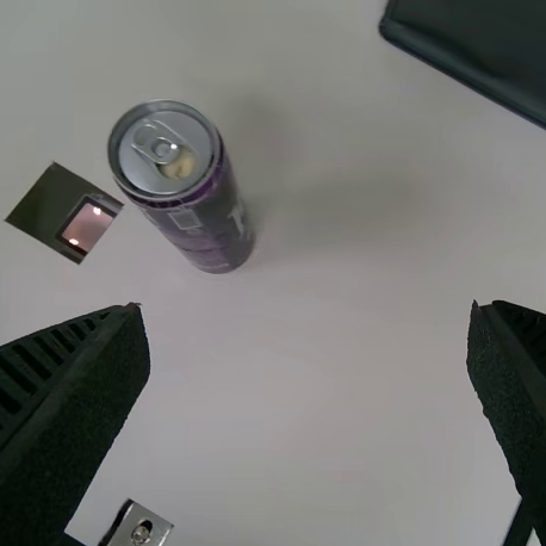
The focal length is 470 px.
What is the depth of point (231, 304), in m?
0.36
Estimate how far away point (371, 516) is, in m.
0.34
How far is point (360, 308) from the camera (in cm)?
37.1
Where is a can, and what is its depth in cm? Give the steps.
Location: (167, 154)
Opposite edges: (150, 221), (224, 149)
Size in pixels = √((224 − 150)² + (221 − 149)²) = 103 px
Actual size ≈ 5.4 cm
Distance from the camera = focal length × actual size ÷ size in pixels = 470 × 5.4 ÷ 103 = 24.6 cm
